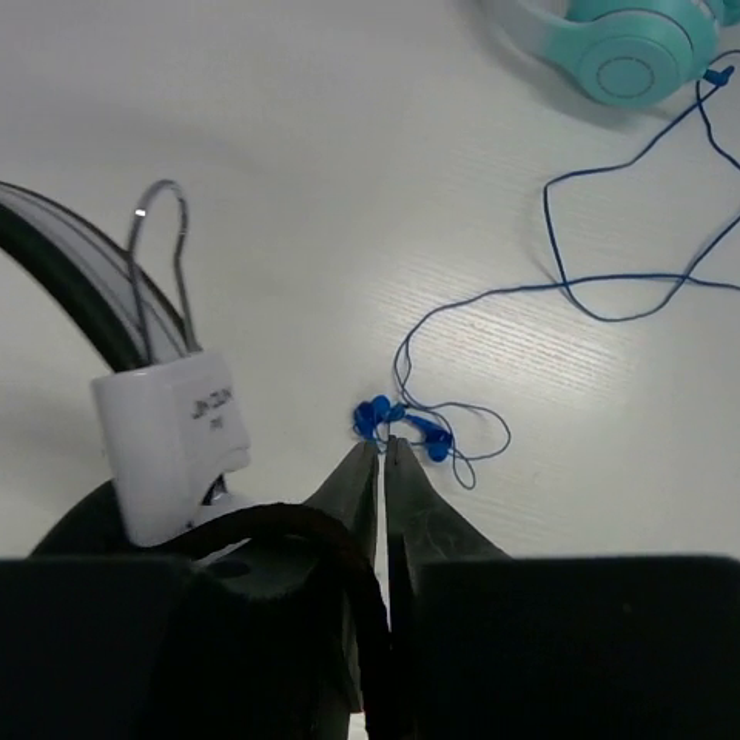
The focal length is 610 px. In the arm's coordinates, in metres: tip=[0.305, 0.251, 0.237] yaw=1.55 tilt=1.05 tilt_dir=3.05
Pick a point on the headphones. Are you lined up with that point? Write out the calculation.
Headphones: at (628, 53)
Spot straight below the gripper: (355, 470)
Gap right in the image: about 0.151 m
Gap up in the image: about 0.229 m
Image right, in the arm's axes = (cos(yaw), sin(yaw)) = (cos(1.55), sin(1.55)) = (0.021, 1.000)
Image up, in the arm's axes = (-sin(yaw), cos(yaw)) = (-1.000, 0.021)
Move = gap right * image right + gap up * image up = 0.151 * (0.021, 1.000) + 0.229 * (-1.000, 0.021) = (-0.226, 0.156) m
Goal = tip + move = (0.305, 0.251) + (-0.226, 0.156) = (0.079, 0.407) m
Distance to move = sqrt((-0.226)^2 + 0.156^2) = 0.275 m
Lined up (within 0.02 m)? 0.275 >= 0.02, so no
